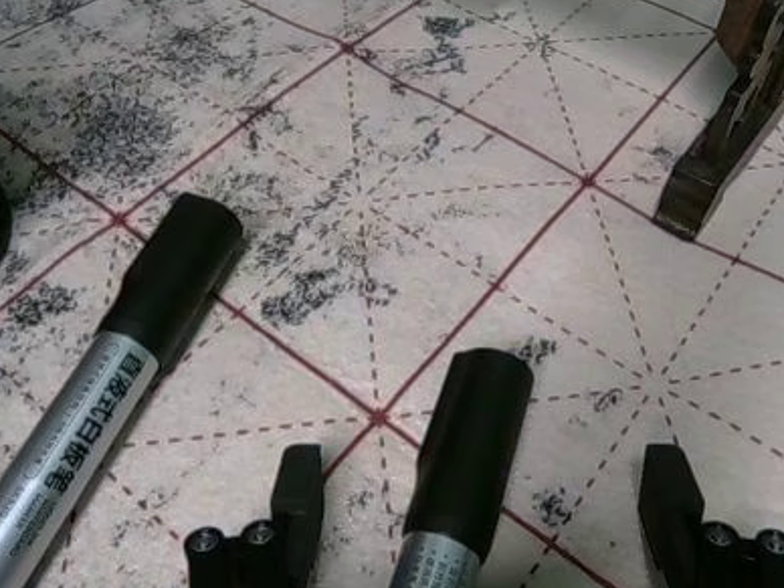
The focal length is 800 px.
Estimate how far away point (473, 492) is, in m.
0.165
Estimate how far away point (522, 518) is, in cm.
17.8
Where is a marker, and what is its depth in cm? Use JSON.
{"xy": [178, 269], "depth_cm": 20.1}
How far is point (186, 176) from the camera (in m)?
0.242
